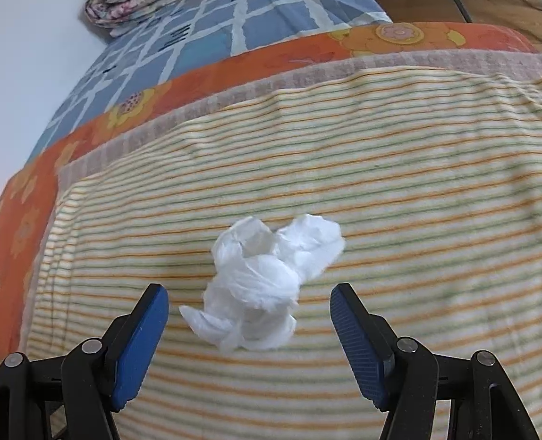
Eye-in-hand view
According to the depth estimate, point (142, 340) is 8 cm from the camera.
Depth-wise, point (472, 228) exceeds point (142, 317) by 6 cm.
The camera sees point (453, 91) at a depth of 19 cm.
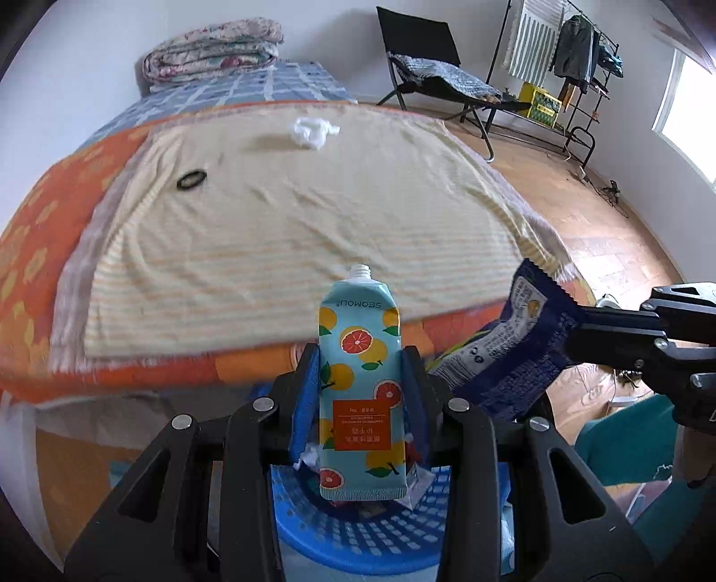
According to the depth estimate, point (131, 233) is 21 cm from the camera.
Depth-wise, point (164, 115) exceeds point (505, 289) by 31 cm.
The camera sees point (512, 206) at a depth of 36 cm.
